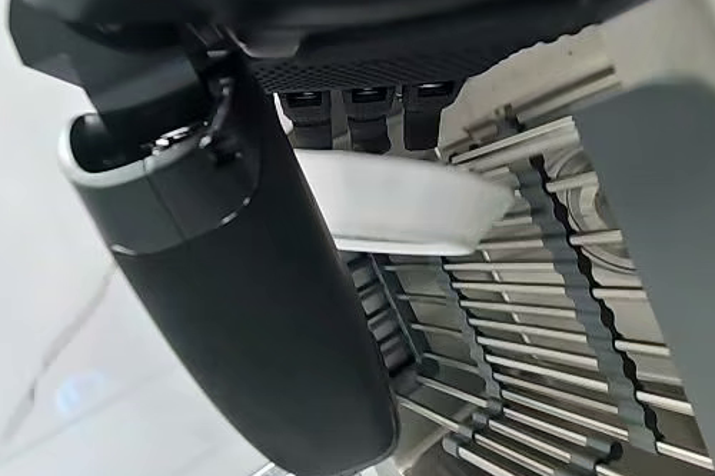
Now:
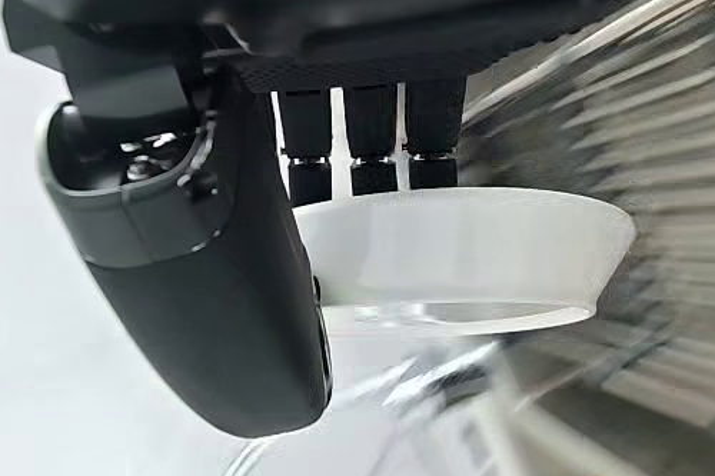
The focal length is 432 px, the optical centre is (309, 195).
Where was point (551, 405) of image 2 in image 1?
[421, 474]
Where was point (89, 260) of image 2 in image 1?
on the gripper
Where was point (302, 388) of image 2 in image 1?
on the gripper
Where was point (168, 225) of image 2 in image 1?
on the gripper
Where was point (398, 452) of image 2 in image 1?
out of view
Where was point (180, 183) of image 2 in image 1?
moved
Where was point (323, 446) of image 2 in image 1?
out of view
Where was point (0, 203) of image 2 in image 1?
out of view
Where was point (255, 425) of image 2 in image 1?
on the gripper
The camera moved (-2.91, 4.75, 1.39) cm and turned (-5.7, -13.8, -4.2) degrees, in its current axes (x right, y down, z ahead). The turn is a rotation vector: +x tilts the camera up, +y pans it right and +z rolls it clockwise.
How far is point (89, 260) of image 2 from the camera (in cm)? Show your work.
Same point in image 1: it moves with the camera, so can't triangulate
Depth ≈ 6.0 cm
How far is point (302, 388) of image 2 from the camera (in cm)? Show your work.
Same point in image 1: it moves with the camera, so can't triangulate
Depth ≈ 7.9 cm
